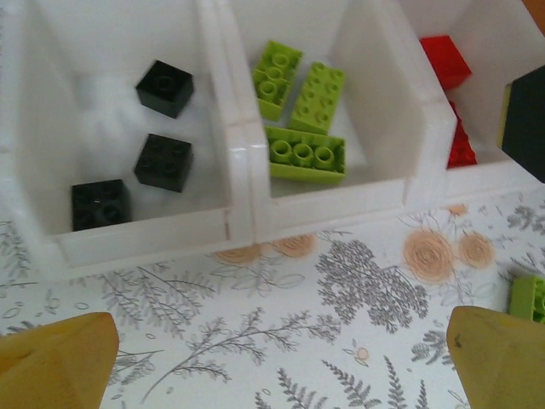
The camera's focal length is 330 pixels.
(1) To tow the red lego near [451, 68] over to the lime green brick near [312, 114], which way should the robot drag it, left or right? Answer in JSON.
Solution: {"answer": "left"}
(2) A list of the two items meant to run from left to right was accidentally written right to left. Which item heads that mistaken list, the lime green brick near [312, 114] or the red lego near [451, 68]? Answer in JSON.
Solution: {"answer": "the red lego"}
